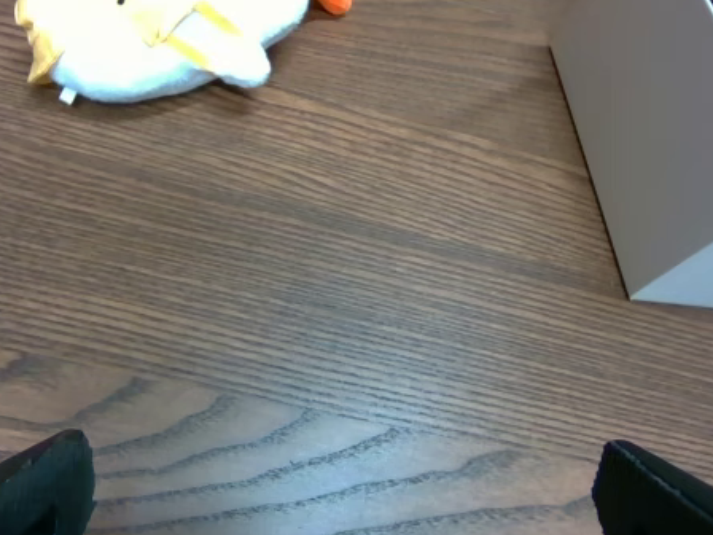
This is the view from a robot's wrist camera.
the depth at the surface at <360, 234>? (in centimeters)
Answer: 22.9 centimeters.
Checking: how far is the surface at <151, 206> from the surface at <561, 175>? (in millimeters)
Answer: 208 millimeters.
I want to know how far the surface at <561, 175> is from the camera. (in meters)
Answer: 0.280 meters.
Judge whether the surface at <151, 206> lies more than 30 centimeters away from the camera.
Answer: No.
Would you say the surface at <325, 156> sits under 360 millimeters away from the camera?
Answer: Yes.
